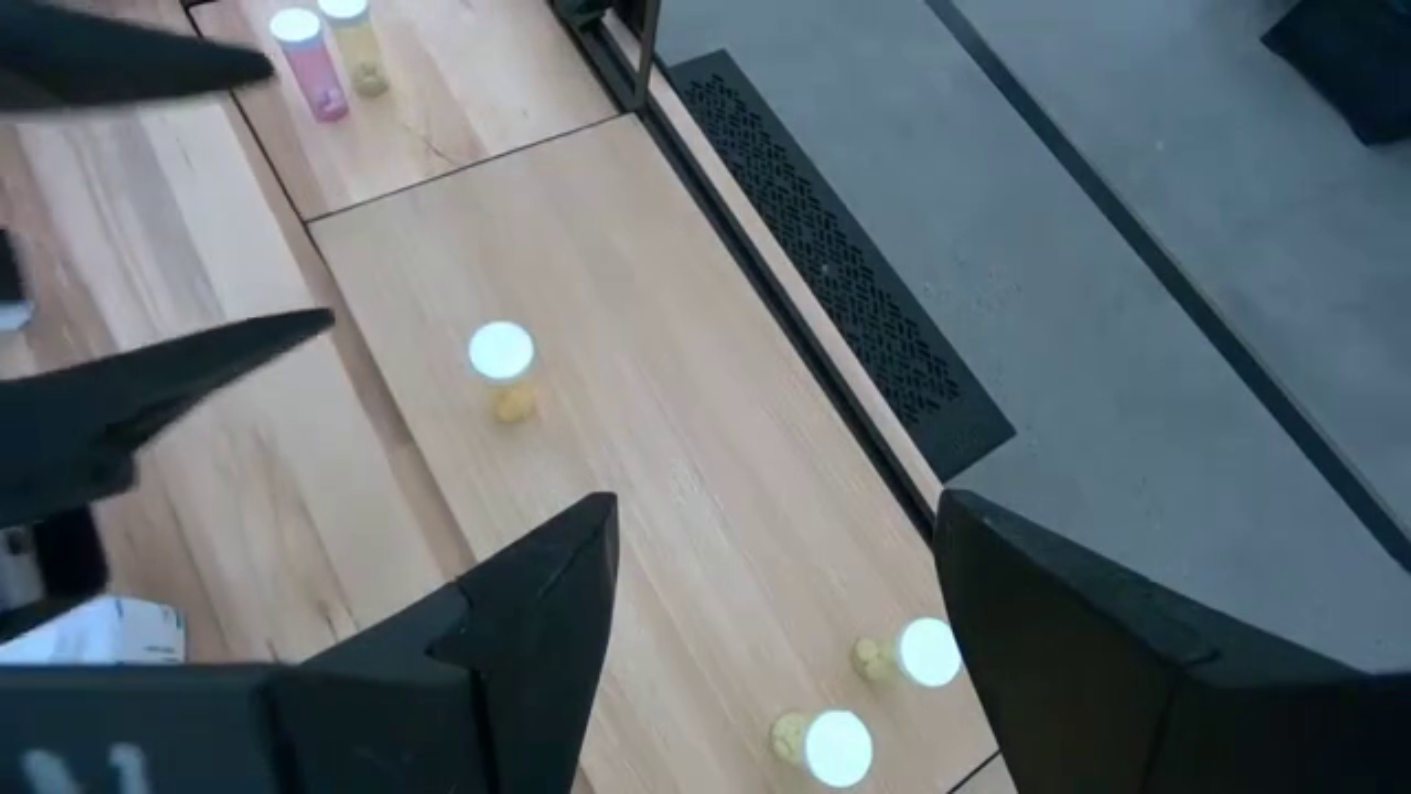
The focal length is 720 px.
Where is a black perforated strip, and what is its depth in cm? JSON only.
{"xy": [816, 245], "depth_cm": 83.1}
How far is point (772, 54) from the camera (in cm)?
174.6
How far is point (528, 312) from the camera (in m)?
0.383
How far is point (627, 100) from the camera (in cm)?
47.7
